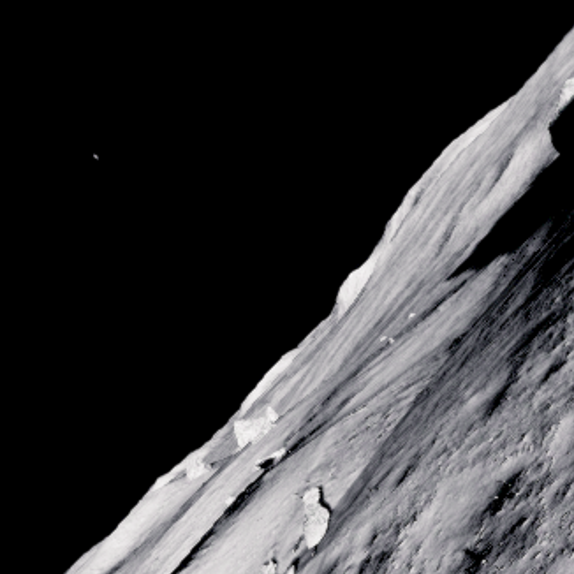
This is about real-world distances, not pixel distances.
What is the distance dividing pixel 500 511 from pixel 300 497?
9448 mm

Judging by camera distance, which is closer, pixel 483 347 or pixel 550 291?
pixel 550 291

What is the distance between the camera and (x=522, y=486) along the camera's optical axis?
6.65 m

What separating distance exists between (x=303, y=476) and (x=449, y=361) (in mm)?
5516

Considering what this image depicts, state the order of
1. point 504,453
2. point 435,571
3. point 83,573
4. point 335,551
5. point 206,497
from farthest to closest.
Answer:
point 83,573
point 206,497
point 335,551
point 504,453
point 435,571

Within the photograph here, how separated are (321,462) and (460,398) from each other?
21.4 feet

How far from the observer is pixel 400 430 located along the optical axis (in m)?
13.1

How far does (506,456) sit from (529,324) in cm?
404

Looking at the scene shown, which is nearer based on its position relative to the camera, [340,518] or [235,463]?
[340,518]

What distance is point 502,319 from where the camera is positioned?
13.2 m

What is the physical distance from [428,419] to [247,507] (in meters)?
9.79

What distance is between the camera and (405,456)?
10.6 meters

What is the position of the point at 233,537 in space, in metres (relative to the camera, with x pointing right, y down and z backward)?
(-1.75, 8.30, -17.54)

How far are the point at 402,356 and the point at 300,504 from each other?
980 centimetres

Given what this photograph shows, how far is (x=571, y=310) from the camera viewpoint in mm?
9534

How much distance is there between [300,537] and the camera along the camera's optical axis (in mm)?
13440

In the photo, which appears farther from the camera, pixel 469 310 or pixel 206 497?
pixel 206 497

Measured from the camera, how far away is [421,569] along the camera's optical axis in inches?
282

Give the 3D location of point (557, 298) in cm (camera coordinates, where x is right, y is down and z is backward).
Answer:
(507, 29, -1058)

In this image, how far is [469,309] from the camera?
66.5 ft

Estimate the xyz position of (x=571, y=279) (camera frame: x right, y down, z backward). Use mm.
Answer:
(5411, -73, -10782)

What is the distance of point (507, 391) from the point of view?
901 cm

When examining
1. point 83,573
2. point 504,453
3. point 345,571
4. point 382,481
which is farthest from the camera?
point 83,573
